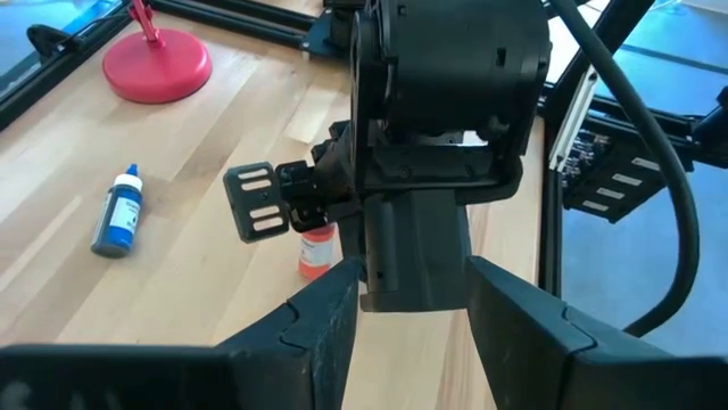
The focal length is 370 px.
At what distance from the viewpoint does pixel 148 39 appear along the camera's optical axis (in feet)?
1.753

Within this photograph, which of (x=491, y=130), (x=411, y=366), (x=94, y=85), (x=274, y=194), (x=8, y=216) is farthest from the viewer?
(x=94, y=85)

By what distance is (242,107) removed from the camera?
54.7 cm

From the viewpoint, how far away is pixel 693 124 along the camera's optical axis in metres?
0.586

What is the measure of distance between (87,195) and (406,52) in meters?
0.475

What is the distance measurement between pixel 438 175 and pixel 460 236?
30mm

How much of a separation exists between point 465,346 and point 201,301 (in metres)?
0.287

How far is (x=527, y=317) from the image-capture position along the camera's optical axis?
0.069 meters

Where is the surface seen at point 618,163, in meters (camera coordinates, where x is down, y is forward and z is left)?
(-0.075, 0.610, -0.421)

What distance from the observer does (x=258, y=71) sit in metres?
0.593

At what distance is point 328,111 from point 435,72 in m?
0.445

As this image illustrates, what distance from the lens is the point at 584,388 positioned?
0.174ft

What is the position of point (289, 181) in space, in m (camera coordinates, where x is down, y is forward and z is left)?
(-0.020, 0.280, 0.059)

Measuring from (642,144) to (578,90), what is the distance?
0.158m

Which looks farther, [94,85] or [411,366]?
[94,85]

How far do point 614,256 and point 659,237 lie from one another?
257mm

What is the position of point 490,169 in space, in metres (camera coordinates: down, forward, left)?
(-0.019, 0.177, -0.060)

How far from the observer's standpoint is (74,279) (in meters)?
0.389

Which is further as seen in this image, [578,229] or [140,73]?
[578,229]

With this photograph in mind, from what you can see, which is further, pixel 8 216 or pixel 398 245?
pixel 8 216

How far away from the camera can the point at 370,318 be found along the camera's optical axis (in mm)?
401

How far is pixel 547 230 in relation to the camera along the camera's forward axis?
1.577 feet

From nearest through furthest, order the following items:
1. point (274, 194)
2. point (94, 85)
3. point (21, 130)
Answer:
point (274, 194), point (21, 130), point (94, 85)
